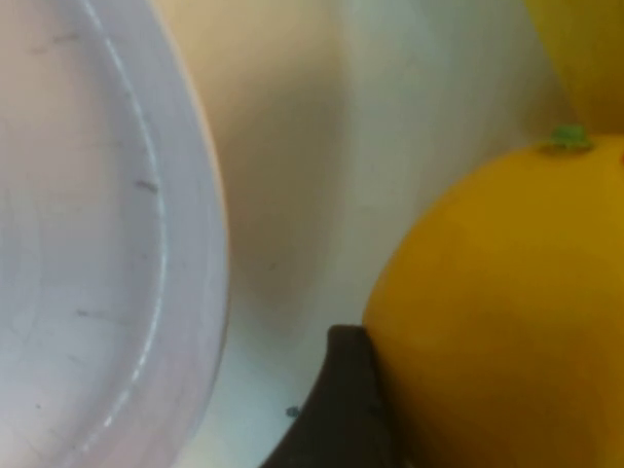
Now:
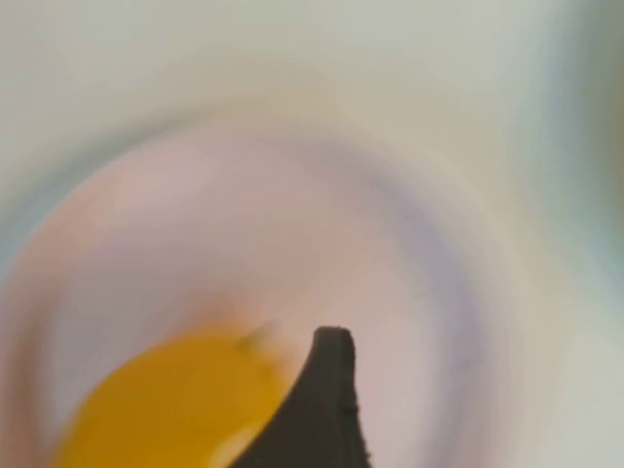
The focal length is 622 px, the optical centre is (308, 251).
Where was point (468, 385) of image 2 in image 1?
[149, 211]
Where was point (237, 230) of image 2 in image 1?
out of view
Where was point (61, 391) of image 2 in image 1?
out of view
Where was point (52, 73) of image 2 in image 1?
out of view
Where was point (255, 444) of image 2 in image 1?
on the gripper
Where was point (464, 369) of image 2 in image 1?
[141, 183]
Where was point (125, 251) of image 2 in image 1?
out of view
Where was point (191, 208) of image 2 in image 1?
out of view
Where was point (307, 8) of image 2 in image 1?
out of view
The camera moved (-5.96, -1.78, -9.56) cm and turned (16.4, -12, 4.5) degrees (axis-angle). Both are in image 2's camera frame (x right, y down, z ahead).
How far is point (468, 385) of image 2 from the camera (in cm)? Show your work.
In image 1: (149, 211)
Lens distortion: small
Corrected for the turn = (149, 211) rotated by (-16.4, 12, -4.5) degrees = (286, 398)
Disparity in x = 286 - 468 = -182 px
Pixels from centre = 286 - 308 = -22 px
Depth = (focal length * move right - pixels from centre * move ahead) / disparity = (622 * (-5.96) - (-22) * (-9.56)) / (-182) = (-3707.12 - 210.32) / (-182) = -3917.44 / (-182) = 21.5 cm
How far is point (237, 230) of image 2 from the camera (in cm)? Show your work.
In image 1: out of view, so can't triangulate
Depth: about 21.6 cm
